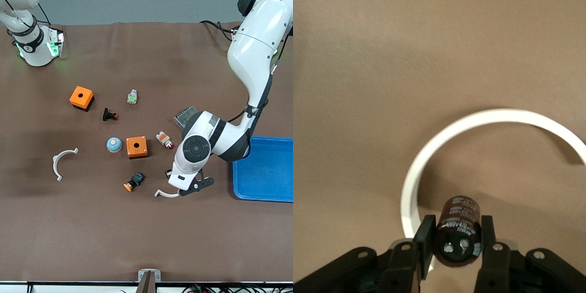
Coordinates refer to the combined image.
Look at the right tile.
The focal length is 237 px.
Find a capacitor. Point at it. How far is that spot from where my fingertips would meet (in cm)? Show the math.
Where the fingertips would meet: pixel (457, 238), depth ≈ 16.4 cm
Capacitor: pixel (457, 227), depth ≈ 14.1 cm
Ahead = object depth - fingertip depth = 14.1 - 16.4 = -2.3 cm
Right of the fingertips ≈ 0.2 cm
Down from the fingertips ≈ -1.6 cm
Distance = √(ahead² + right² + down²) = √((-2.3)² + 0.2² + (-1.6)²) = 2.8 cm
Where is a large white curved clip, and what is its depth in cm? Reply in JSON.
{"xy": [501, 119], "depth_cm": 16.9}
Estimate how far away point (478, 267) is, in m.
0.22
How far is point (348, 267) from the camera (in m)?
0.10
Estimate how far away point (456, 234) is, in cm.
13.9
